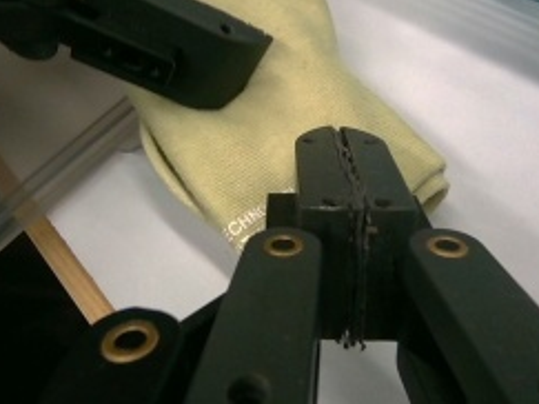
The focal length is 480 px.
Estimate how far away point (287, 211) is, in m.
0.081
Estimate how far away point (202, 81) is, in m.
0.097
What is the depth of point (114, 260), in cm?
12.8
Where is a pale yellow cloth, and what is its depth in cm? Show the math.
Location: (220, 152)
Endpoints: (156, 169), (342, 65)
Apparent span = √((342 - 156)² + (169 - 65)²) = 213 px
True span ≈ 4.8 cm
Depth = focal length × true span / apparent span = 480 × 4.8 / 213 = 10.8 cm
